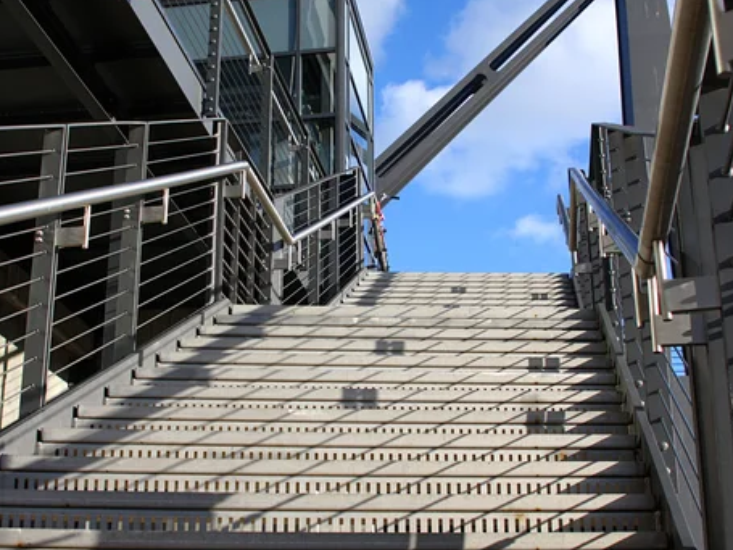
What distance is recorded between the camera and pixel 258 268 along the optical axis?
765 centimetres

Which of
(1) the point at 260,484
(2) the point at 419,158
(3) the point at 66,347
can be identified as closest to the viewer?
(1) the point at 260,484

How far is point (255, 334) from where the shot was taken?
5.42 m

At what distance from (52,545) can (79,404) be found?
141 centimetres

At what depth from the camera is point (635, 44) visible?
13.0 metres

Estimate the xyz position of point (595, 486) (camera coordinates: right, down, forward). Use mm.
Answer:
(763, 704, 3754)

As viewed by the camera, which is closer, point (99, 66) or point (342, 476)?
point (342, 476)

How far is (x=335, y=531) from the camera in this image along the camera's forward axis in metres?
3.34

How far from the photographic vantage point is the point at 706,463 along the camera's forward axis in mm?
2755

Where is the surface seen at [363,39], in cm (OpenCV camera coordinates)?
(-5, -332, 1591)

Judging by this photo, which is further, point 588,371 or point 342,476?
point 588,371

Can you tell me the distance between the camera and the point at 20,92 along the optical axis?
246 inches

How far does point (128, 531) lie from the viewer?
121 inches

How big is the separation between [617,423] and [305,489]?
1.29m

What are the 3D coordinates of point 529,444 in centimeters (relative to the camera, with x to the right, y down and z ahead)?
(58, 61, 403)

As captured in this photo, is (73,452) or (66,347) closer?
(73,452)

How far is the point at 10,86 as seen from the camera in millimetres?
6162

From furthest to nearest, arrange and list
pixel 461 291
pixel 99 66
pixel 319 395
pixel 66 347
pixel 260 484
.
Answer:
pixel 66 347
pixel 461 291
pixel 99 66
pixel 319 395
pixel 260 484

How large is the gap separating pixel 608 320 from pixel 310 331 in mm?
1403

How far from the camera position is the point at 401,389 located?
15.1 ft

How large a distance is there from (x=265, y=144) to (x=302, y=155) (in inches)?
94.1

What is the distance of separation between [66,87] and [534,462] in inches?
147

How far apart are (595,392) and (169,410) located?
5.63 feet
